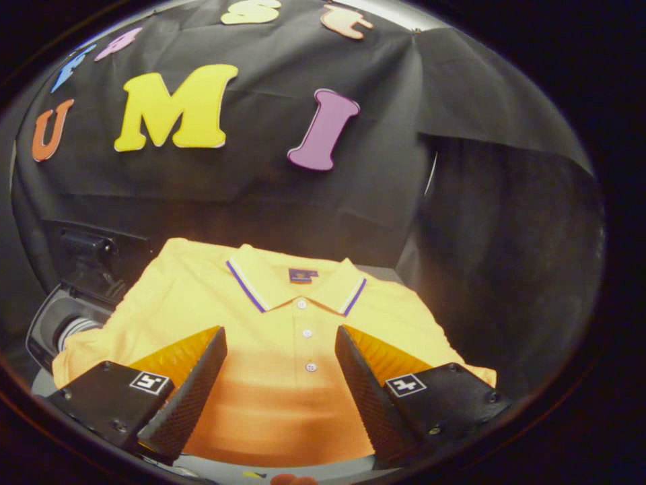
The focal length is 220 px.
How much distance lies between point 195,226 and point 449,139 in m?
0.848

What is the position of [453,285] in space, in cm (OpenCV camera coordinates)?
(35.6, 12.7, 49.2)

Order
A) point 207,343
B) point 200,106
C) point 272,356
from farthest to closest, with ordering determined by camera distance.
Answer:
point 200,106 → point 272,356 → point 207,343

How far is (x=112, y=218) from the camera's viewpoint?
0.463 meters

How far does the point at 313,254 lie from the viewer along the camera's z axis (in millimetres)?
728

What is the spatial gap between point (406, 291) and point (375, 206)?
16.75 inches

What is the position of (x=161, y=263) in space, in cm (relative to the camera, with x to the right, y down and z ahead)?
(-19.6, 2.9, 21.0)

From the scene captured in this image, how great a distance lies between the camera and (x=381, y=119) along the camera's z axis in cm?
54.5

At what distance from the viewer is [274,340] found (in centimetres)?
17.2

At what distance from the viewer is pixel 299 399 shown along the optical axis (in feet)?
0.394

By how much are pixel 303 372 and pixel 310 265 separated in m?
0.176

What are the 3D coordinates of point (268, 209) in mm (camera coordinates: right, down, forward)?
(-159, -111, 617)

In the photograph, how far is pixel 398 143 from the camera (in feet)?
1.888

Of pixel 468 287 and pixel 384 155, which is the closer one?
pixel 468 287

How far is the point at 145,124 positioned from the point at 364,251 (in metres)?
0.836

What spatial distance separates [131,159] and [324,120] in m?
0.582

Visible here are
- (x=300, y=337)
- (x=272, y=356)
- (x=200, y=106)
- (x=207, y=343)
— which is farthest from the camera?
(x=200, y=106)

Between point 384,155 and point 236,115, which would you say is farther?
point 384,155

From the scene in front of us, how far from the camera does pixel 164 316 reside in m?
0.148

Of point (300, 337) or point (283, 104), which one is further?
point (283, 104)

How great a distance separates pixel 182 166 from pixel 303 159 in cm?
34.4

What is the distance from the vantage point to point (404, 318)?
0.783 feet

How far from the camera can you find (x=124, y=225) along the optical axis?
0.492m
